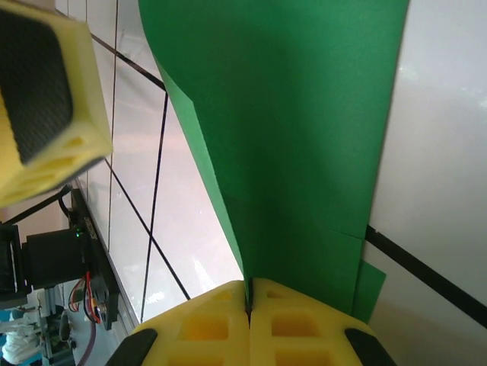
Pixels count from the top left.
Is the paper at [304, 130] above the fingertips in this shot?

yes

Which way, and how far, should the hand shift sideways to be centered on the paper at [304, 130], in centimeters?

1.6 centimeters to the right

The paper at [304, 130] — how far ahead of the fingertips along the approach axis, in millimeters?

17 millimeters

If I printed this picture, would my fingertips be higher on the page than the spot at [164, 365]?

yes

